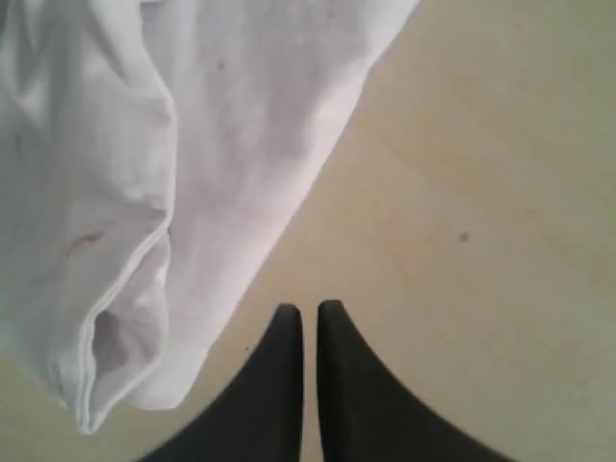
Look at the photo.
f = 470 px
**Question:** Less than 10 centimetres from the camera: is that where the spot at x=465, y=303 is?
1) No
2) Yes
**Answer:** 1) No

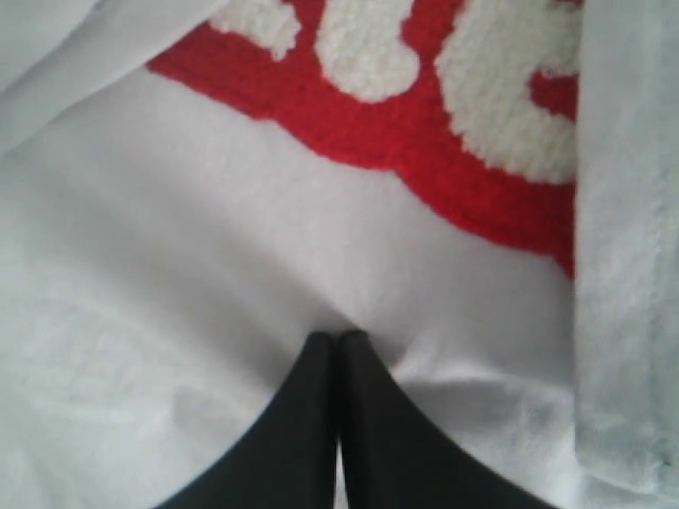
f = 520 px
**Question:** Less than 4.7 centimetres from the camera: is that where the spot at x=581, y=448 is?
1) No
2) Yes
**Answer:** 1) No

